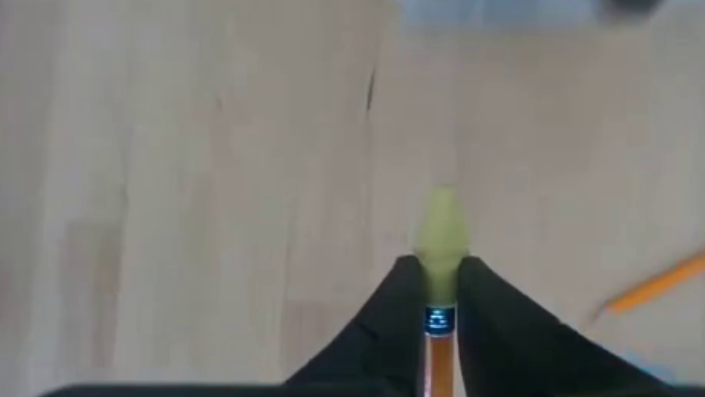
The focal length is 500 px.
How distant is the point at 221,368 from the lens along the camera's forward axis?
276 mm

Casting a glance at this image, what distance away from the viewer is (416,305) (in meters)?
0.080

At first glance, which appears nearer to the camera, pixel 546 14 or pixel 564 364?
pixel 564 364

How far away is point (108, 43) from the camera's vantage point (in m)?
0.302

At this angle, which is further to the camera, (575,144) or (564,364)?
(575,144)

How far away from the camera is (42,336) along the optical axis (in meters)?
0.283

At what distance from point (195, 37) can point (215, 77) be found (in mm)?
28

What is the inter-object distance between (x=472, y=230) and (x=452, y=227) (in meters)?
0.183

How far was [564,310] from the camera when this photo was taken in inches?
10.62

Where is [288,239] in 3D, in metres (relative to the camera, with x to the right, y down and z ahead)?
(-0.035, 0.023, 0.282)

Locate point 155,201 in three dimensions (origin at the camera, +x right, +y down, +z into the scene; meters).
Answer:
(-0.111, 0.002, 0.289)

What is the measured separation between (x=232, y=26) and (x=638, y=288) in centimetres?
27.9

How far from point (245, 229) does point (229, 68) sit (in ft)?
0.312

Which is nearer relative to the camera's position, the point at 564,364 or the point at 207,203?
the point at 564,364

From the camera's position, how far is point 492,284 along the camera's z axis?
8.8 cm

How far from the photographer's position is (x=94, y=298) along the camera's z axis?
28.4cm

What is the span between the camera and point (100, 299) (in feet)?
0.931
